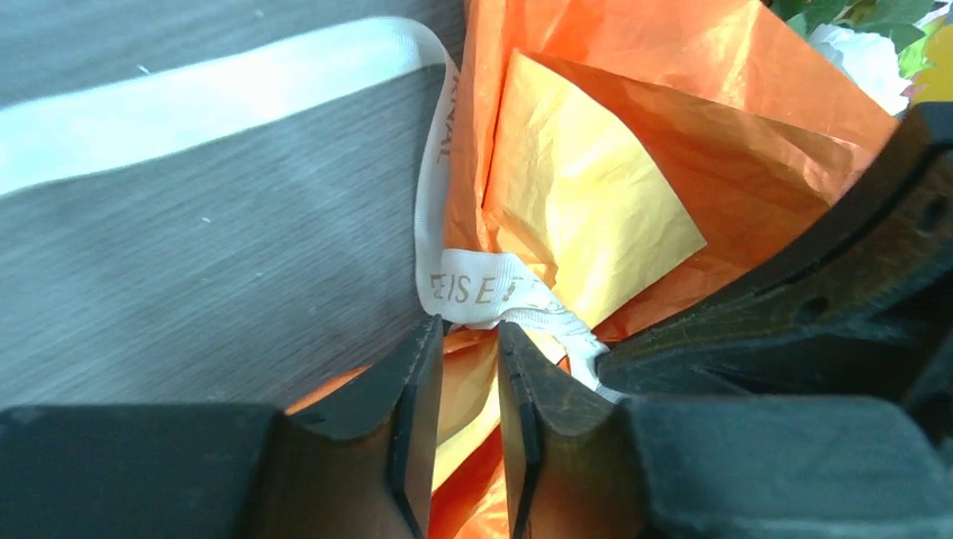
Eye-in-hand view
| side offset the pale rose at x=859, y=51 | 16.0 cm to the right |
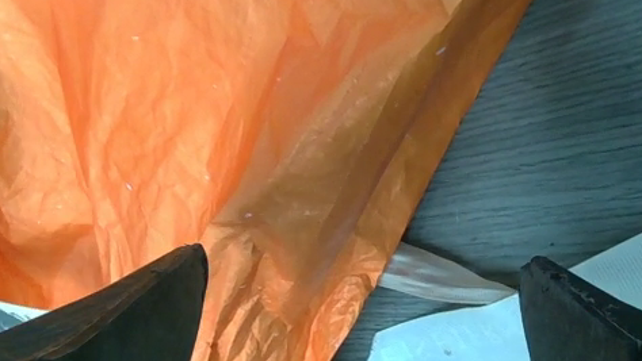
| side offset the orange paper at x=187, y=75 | 5.3 cm to the left |
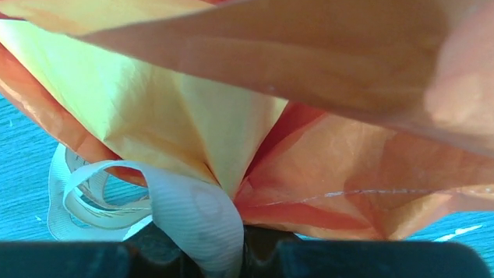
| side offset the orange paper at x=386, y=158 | 7.3 cm to the right |
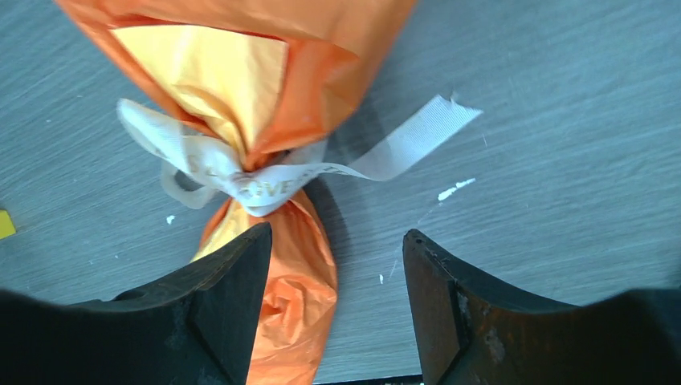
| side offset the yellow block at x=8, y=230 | 33.1 cm to the left |
